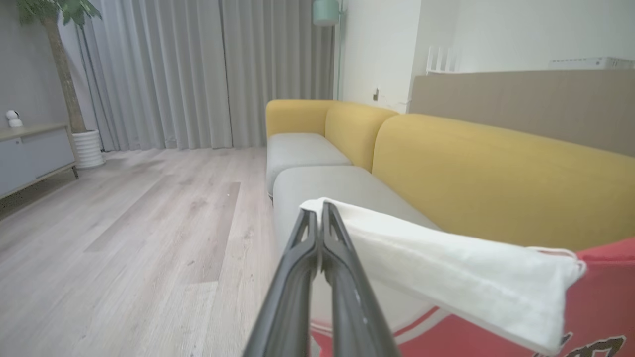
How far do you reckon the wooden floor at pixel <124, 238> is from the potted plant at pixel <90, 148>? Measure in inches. Estimated: 69.7 in.
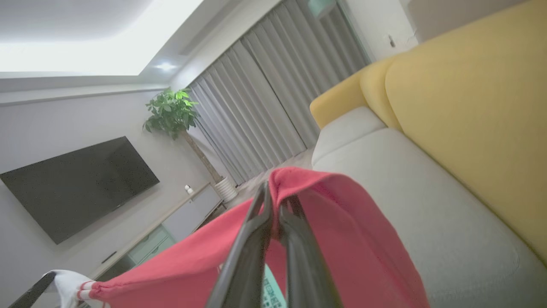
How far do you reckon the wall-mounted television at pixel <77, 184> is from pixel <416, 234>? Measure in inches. Estimated: 106.9 in.
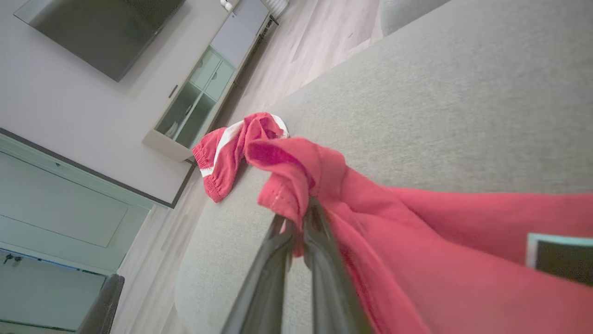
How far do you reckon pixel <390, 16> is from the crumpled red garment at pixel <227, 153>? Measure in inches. Estimated: 16.9 in.
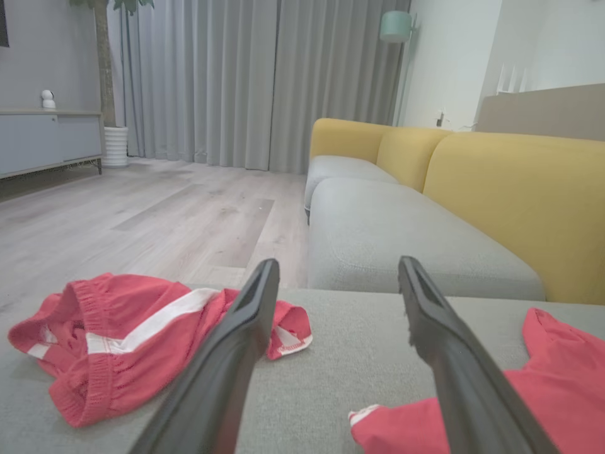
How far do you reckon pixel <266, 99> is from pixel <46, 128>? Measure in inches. Estimated: 83.8 in.
